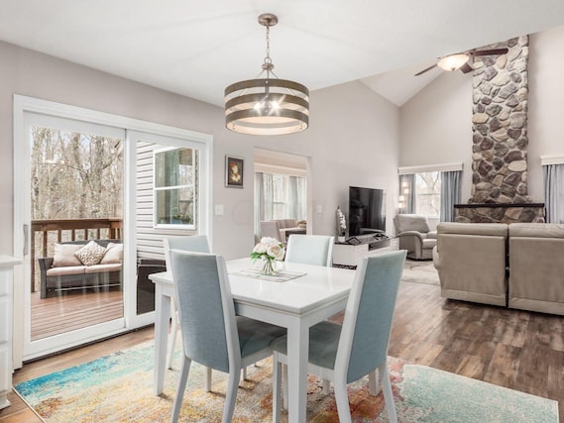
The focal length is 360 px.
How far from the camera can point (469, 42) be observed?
7.98ft

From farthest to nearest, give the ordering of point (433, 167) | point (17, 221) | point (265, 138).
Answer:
1. point (433, 167)
2. point (265, 138)
3. point (17, 221)

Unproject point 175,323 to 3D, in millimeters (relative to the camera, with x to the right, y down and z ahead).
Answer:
(-762, 808, 2598)

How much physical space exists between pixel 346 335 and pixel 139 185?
101 inches

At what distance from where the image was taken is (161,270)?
3.56m

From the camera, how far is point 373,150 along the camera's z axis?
7.38 m

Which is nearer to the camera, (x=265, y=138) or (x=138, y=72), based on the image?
(x=138, y=72)

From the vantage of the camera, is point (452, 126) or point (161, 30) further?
point (452, 126)

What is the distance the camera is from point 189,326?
1804 millimetres

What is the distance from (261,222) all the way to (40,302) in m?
5.67

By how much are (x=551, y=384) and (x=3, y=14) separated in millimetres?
4081

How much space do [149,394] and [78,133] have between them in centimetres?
212

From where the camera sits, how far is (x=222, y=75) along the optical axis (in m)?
3.10

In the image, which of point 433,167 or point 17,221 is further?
point 433,167

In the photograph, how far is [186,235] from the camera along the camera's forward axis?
12.5ft

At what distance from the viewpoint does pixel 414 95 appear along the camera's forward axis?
8.46 m

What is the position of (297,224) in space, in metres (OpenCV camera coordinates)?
(0.42, 0.34, 9.35)

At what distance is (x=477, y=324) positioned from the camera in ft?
11.2

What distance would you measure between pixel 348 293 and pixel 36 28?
2.55 m

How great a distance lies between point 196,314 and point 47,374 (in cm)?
150

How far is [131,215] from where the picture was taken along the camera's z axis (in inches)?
130

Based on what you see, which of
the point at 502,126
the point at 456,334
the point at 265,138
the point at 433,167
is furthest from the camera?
the point at 433,167

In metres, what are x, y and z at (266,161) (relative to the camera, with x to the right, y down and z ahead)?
(-0.39, -1.25, 8.99)
